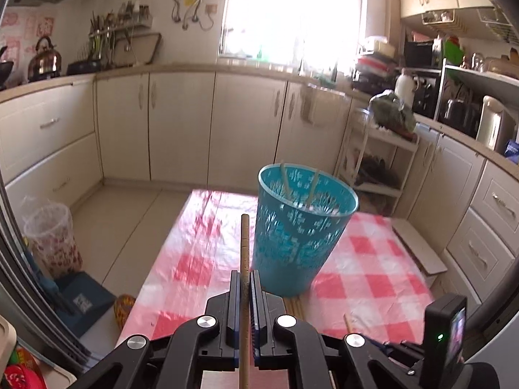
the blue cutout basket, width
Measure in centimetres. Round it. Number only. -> 11
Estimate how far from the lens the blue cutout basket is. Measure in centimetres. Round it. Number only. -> 24
